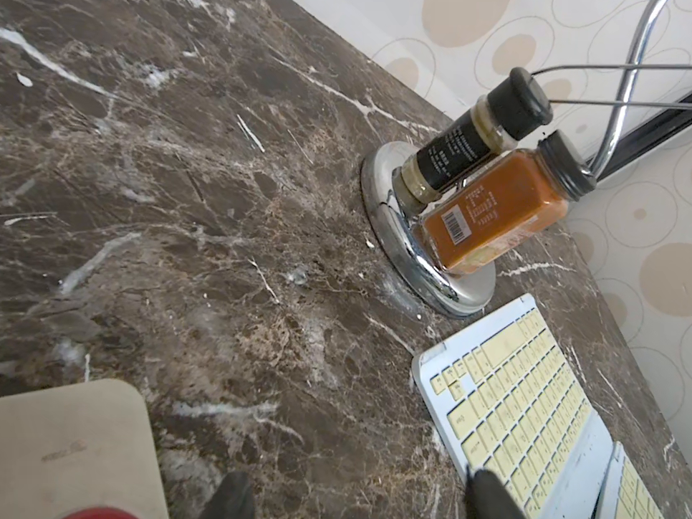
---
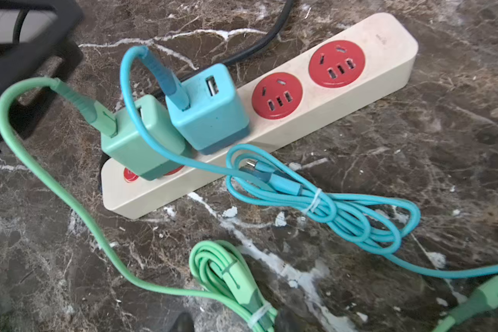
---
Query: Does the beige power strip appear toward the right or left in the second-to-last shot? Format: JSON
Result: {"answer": "left"}
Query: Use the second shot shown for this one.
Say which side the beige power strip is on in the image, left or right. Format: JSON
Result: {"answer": "right"}
